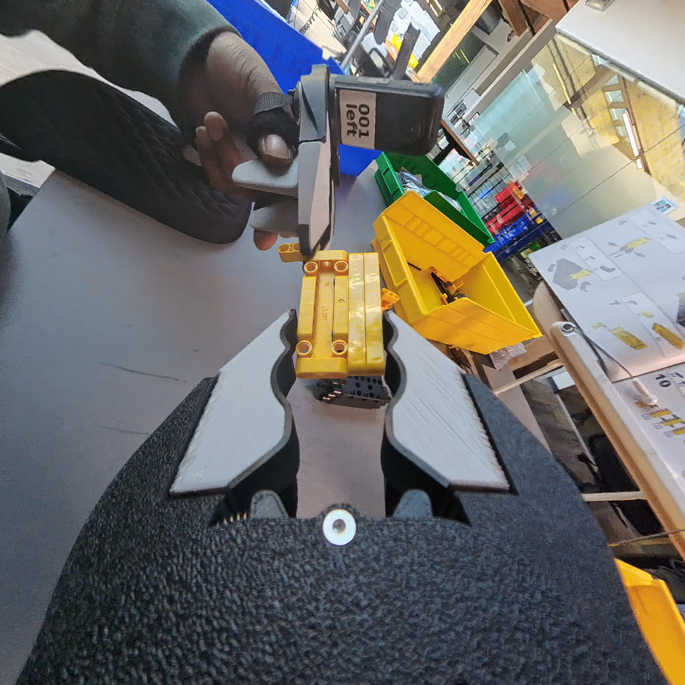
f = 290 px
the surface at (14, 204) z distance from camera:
0.191m.
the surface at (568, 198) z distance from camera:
3.974m.
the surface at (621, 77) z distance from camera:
3.714m.
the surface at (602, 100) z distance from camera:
3.905m.
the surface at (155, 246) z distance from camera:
0.234m.
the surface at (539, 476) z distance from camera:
0.064m.
